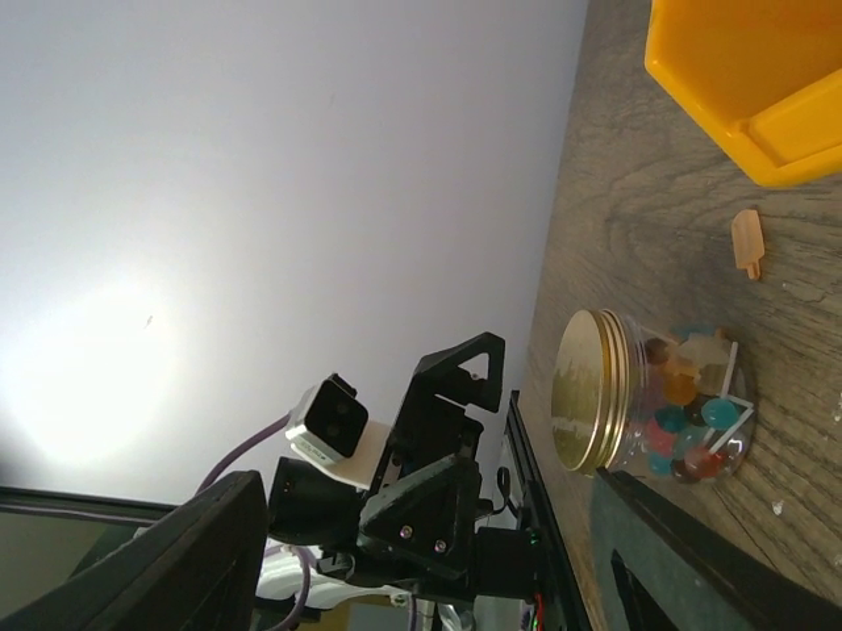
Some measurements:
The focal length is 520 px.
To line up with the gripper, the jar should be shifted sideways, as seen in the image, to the left.
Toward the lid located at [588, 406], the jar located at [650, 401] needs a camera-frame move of 3 cm to the left, 0 cm down and 1 cm forward.
